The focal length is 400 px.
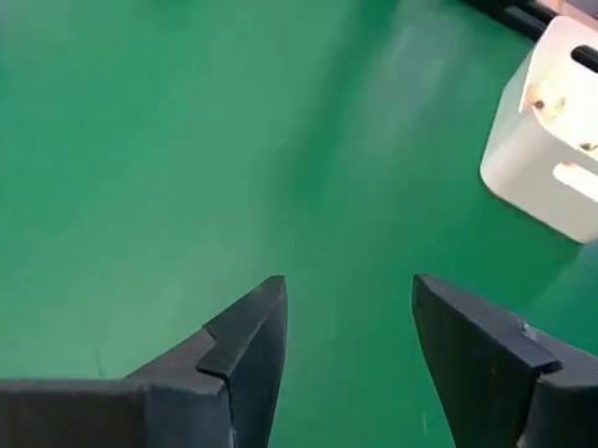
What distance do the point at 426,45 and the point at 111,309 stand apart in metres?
0.41

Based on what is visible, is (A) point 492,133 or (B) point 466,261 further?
(A) point 492,133

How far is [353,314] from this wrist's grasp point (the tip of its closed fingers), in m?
0.17

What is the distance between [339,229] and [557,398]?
249mm

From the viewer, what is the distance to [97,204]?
0.849 feet

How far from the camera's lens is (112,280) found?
9.42 inches

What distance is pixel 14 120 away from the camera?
27.1 cm

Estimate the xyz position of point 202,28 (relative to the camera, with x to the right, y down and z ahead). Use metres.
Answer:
(-0.086, -0.175, 0.362)

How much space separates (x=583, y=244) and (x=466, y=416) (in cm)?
37.0

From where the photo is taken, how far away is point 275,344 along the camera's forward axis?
92mm

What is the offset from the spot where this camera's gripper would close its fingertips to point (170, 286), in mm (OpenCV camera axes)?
(-91, 18, 137)

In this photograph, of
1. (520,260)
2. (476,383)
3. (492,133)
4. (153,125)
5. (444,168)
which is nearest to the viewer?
(476,383)

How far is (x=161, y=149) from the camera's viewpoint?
11.44 inches

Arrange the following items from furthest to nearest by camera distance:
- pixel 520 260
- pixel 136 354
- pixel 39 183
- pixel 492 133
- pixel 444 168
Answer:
pixel 492 133, pixel 444 168, pixel 520 260, pixel 39 183, pixel 136 354

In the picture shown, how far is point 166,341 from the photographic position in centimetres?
23.1

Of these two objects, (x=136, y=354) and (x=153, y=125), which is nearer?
(x=136, y=354)

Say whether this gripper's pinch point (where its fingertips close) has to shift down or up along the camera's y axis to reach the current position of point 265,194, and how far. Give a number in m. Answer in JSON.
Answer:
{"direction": "up", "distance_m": 0.042}

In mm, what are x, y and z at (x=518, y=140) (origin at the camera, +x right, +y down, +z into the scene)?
(177, -67, 318)

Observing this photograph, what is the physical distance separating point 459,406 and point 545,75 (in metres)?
0.42

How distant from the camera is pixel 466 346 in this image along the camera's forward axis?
0.07 m

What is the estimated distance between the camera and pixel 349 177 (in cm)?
32.6

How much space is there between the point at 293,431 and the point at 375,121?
263 mm

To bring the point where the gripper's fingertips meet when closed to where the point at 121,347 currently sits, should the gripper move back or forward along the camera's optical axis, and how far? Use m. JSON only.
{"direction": "forward", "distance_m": 0.115}

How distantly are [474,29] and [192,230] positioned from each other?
0.45m

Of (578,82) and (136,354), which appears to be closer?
(136,354)

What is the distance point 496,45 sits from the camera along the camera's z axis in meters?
0.49

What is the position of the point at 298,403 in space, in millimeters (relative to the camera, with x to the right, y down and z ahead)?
(0, 105, 233)
